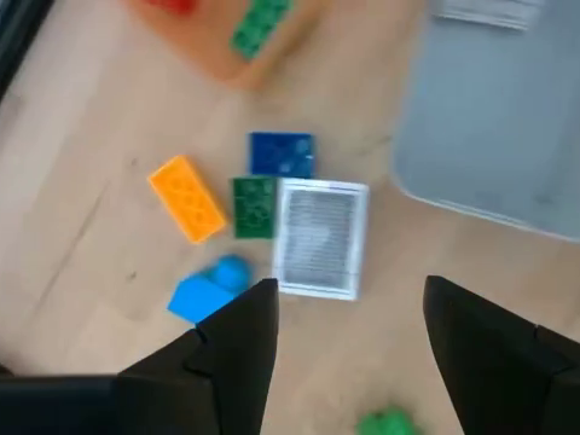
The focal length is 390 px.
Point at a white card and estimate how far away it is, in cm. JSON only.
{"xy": [319, 235], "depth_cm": 30.0}
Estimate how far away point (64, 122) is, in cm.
32.2
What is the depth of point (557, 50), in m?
0.277
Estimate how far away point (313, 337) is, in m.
0.332
